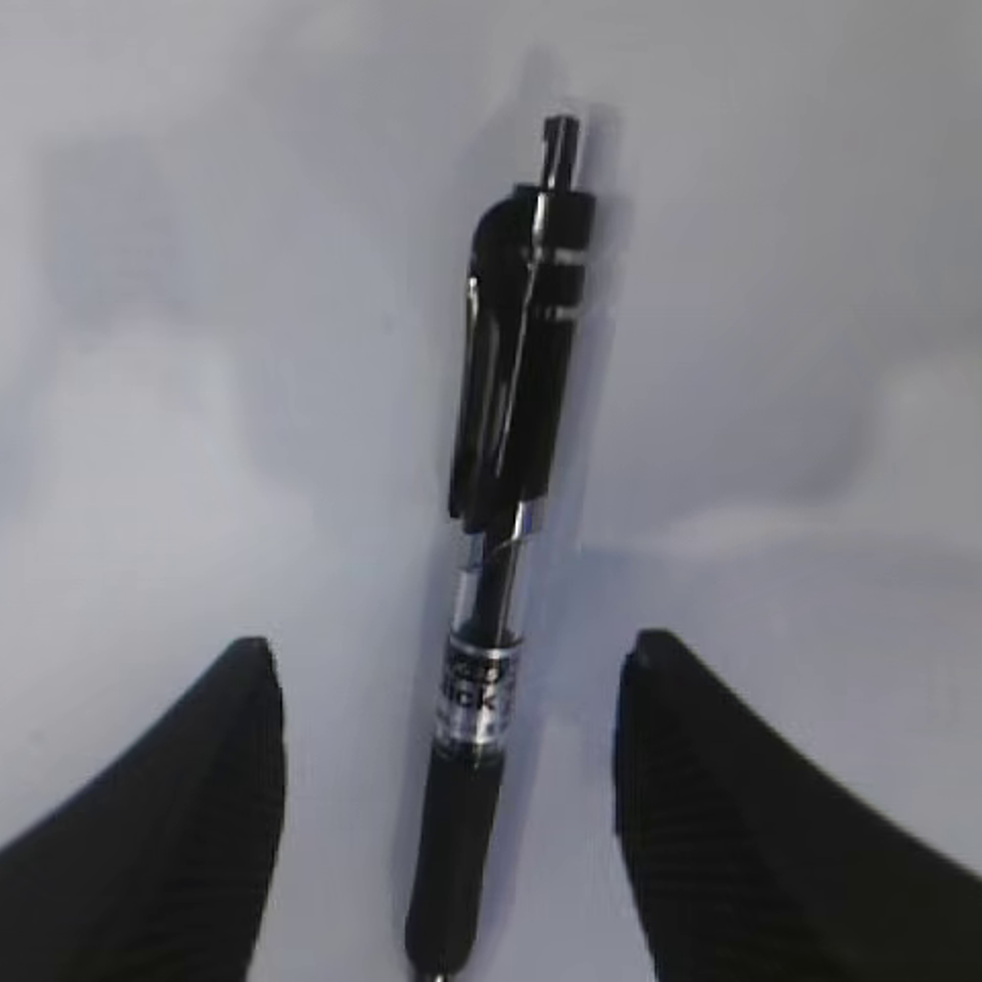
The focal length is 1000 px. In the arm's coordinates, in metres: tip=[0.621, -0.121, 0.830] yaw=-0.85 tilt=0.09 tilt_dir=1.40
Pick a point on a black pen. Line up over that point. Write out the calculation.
Black pen: at (502, 530)
Where the gripper would land: (452, 557)
Gap right in the image ≈ 0.007 m
Gap up in the image ≈ 0.005 m
Image right, in the arm's axes = (cos(yaw), sin(yaw)) = (cos(-0.85), sin(-0.85)) = (0.660, -0.751)
Image up, in the arm's axes = (-sin(yaw), cos(yaw)) = (0.751, 0.660)
Move = gap right × image right + gap up × image up = 0.007 × (0.660, -0.751) + 0.005 × (0.751, 0.660) = (0.008, -0.002) m
Goal = tip + move = (0.621, -0.121) + (0.008, -0.002) = (0.629, -0.123) m
Distance to move = √(0.008² + (-0.002)²) = 0.008 m
Lined up before moving (within 0.02 m)? 0.008 < 0.02, so yes
